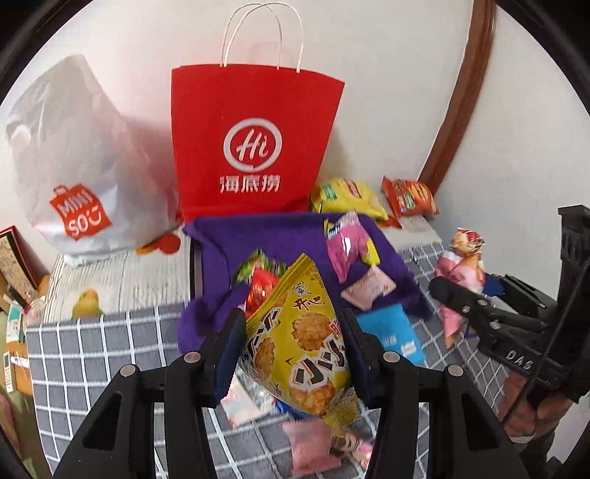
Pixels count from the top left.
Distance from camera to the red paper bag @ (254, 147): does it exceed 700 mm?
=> no
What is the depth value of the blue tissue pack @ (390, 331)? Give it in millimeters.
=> Maybe 239 mm.
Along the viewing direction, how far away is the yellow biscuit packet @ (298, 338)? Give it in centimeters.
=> Estimated at 8.9 cm.
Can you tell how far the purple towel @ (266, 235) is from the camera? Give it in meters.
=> It's about 0.383 m away.
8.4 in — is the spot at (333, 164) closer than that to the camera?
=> no
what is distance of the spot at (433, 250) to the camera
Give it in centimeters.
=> The spot at (433, 250) sits about 45.5 cm away.
